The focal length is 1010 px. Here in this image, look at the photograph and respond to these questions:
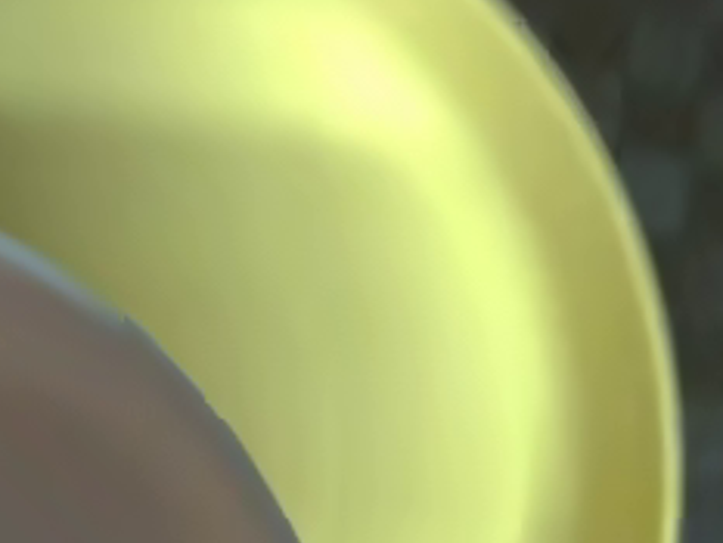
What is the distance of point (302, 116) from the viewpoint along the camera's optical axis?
0.517ft

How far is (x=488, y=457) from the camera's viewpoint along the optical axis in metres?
0.149

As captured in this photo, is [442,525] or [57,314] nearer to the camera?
[57,314]

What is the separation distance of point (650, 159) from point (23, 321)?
10.2 cm

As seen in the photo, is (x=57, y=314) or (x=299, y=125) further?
(x=299, y=125)

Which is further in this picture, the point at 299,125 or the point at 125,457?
the point at 299,125

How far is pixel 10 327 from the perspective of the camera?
0.126 meters

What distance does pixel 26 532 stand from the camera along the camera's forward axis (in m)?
0.125

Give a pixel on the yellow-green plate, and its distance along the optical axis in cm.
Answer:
[386, 193], 15.5 cm

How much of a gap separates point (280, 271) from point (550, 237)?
40 millimetres

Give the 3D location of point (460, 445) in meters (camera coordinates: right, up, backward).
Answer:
(0.015, -0.026, -0.149)

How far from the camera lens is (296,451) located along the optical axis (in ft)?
0.486

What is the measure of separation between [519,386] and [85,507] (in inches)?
2.54

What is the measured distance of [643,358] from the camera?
0.142 meters

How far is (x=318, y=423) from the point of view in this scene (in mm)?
149

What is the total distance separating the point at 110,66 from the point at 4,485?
6.9 centimetres

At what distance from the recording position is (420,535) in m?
0.147

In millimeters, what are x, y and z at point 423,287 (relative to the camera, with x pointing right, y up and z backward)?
(9, -3, -153)
